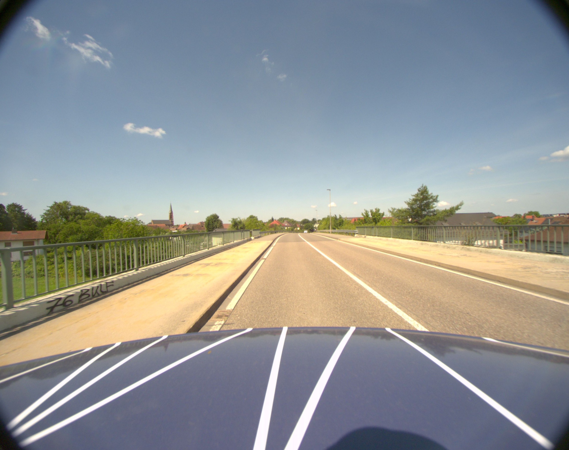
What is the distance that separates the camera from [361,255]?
10.2 m

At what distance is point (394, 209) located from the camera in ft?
60.2

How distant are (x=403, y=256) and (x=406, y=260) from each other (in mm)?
374

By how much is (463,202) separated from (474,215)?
1269 inches

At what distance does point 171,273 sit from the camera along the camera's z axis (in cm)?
663

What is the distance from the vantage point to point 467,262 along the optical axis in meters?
6.93

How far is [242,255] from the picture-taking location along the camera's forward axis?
1070cm

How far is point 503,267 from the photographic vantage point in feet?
19.9

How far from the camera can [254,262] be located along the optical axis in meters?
8.64

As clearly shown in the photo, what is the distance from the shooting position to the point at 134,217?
44.1 m

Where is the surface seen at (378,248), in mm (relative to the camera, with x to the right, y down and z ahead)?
(5420, 1249, 11707)

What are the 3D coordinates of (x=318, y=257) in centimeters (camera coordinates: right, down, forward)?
(165, 154, 1009)

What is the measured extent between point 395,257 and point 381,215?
2566cm

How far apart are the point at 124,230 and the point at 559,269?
5361cm

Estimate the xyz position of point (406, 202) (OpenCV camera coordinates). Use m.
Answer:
(10.41, -2.08, 17.14)

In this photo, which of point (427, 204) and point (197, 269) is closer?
point (197, 269)

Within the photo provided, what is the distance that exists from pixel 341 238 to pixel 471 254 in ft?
43.2

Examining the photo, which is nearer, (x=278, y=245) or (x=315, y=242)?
(x=278, y=245)

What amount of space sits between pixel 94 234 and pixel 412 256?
333 ft

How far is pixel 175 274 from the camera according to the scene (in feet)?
21.5

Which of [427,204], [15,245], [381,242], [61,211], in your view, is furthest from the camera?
[61,211]

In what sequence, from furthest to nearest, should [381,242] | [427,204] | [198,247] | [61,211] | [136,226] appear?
1. [61,211]
2. [136,226]
3. [427,204]
4. [381,242]
5. [198,247]
